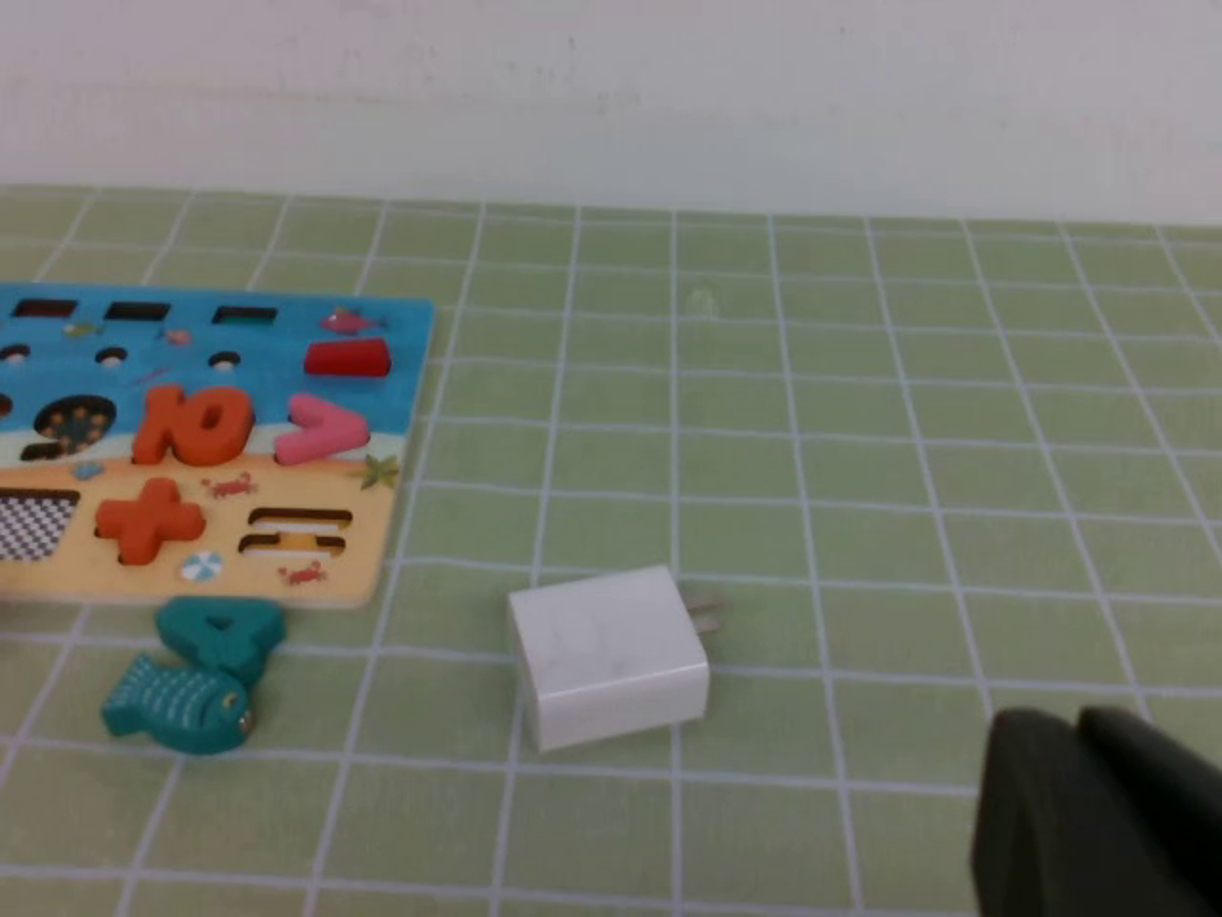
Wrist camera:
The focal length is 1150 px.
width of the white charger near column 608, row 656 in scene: 5.6 centimeters
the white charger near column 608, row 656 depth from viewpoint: 34.8 centimeters
